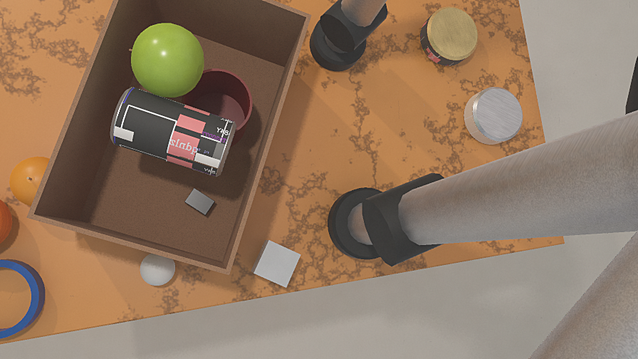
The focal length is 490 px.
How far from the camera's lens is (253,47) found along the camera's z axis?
679 mm

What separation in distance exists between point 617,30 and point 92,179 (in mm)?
1868

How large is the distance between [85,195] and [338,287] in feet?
3.122

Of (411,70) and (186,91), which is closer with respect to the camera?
(186,91)

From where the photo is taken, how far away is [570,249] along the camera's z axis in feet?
5.374

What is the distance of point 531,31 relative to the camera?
1.705 meters

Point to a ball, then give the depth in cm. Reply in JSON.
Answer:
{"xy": [157, 269], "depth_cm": 61.0}

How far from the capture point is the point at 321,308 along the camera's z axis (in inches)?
56.65

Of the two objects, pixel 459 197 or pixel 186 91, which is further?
pixel 186 91

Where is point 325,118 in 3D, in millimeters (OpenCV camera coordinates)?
(10, -89, 725)

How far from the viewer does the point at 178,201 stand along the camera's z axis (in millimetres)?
664

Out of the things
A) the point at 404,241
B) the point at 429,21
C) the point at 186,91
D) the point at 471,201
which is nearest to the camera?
the point at 471,201

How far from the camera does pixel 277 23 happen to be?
1.934 ft

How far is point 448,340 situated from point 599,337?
1.426m

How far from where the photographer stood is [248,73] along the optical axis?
0.705 m

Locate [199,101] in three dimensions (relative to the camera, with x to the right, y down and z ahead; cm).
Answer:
(-16.5, -10.8, 68.1)

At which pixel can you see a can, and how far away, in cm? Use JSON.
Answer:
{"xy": [493, 115], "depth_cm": 74.5}

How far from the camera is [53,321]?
618mm

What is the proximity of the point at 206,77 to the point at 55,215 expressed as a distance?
235 millimetres
